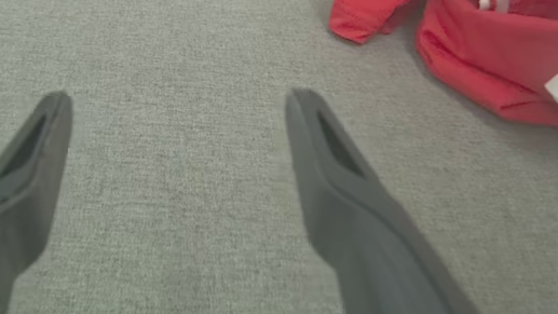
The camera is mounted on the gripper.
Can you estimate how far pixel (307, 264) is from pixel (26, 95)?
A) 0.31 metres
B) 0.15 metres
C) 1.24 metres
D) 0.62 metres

B

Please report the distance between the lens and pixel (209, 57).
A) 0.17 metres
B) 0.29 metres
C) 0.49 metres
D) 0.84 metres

B

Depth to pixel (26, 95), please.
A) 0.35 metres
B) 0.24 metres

B

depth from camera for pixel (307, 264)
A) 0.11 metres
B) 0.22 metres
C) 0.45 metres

B

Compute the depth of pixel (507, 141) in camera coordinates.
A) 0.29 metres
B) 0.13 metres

A

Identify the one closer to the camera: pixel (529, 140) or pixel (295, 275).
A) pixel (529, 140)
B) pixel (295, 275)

B

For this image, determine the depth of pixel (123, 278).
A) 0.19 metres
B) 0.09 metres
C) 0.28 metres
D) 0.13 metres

A

